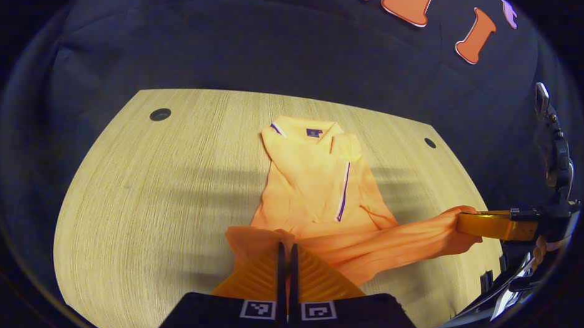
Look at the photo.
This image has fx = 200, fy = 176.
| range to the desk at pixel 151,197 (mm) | 258 |
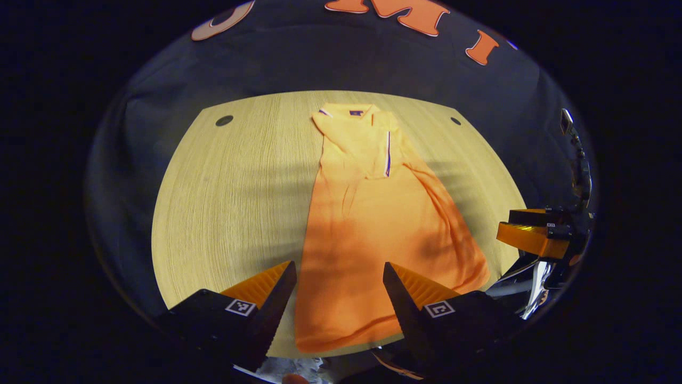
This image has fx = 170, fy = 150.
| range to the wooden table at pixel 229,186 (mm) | 281 |
